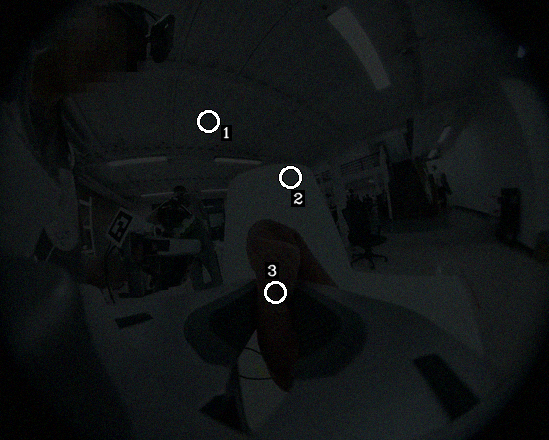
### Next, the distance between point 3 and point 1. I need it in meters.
2.83 m

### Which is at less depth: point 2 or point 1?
point 2

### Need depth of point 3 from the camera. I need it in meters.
0.08 m

